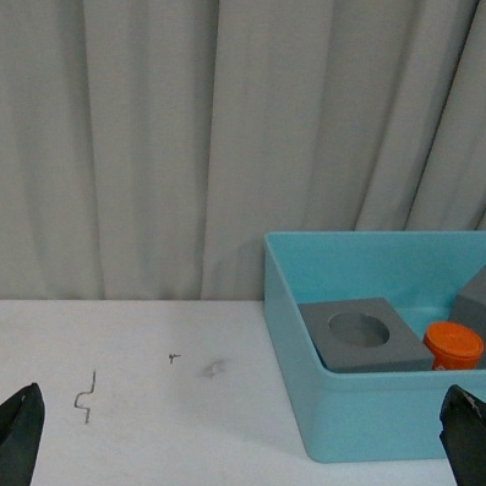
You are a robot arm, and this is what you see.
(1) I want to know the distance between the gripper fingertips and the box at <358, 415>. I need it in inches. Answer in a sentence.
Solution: I'd put it at 11.6 inches.
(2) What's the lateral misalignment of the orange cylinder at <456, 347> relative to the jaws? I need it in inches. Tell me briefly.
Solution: Approximately 8.3 inches to the right.
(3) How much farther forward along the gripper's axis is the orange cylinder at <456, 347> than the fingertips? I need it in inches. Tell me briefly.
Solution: 9.5 inches.
